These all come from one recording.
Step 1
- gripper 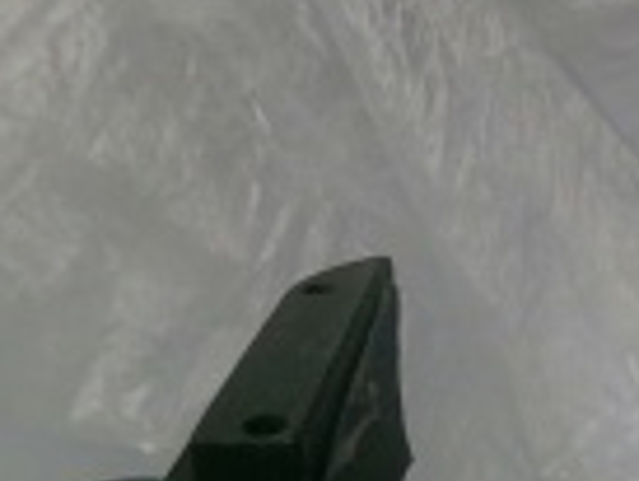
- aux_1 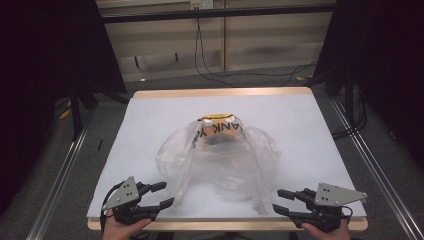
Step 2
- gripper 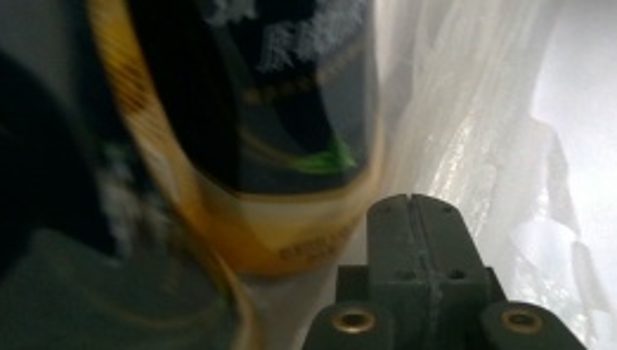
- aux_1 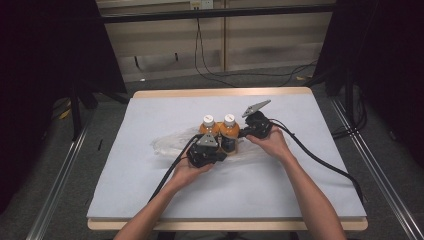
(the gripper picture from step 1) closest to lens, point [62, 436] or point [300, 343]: point [300, 343]
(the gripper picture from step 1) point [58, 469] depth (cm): 22.7
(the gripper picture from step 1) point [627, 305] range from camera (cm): 11.4
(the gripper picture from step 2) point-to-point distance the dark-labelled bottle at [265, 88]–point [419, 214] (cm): 3.8
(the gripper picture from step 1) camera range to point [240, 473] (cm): 7.2
